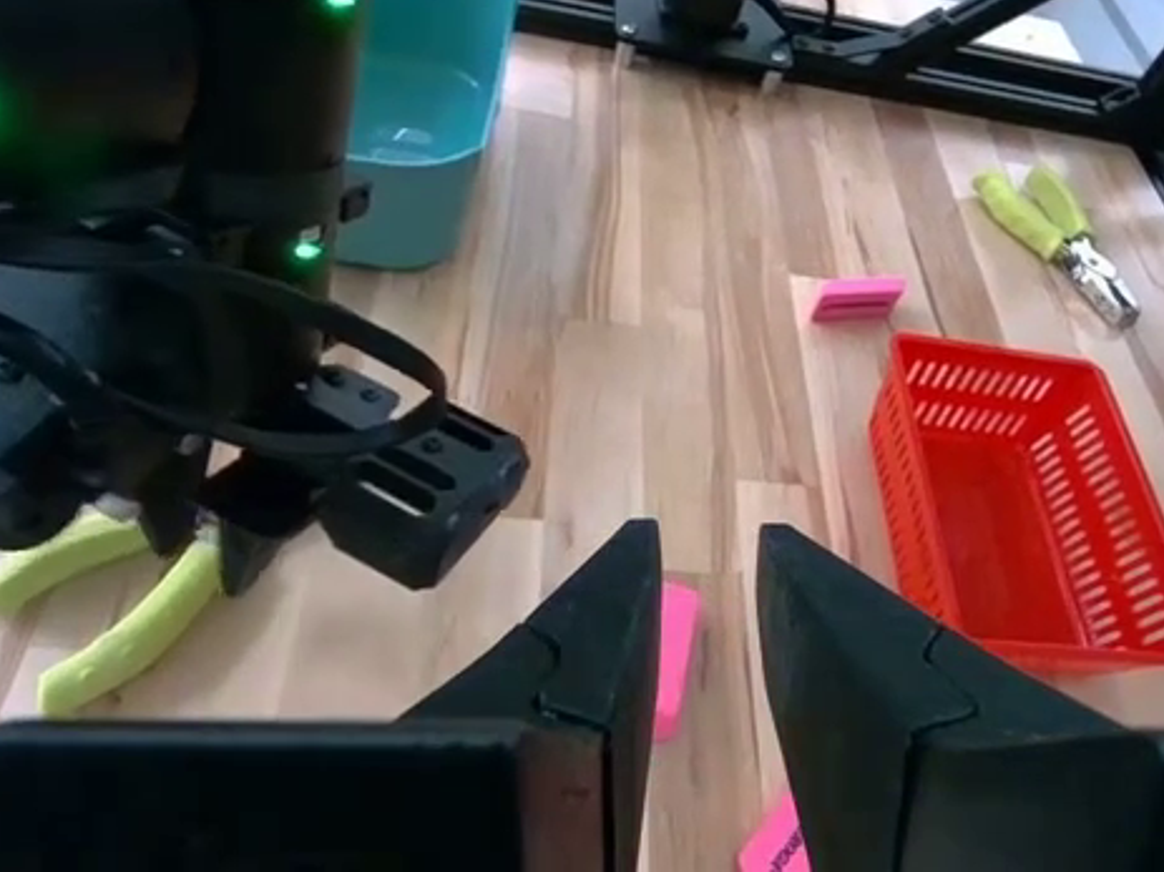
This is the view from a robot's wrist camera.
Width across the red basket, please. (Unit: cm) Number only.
11.7
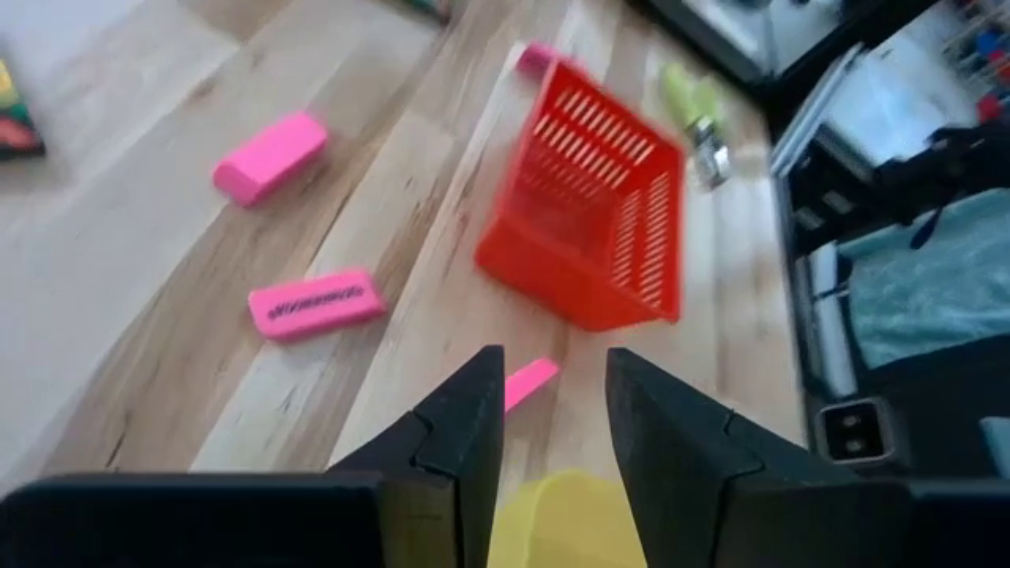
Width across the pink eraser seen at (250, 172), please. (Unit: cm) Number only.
2.3
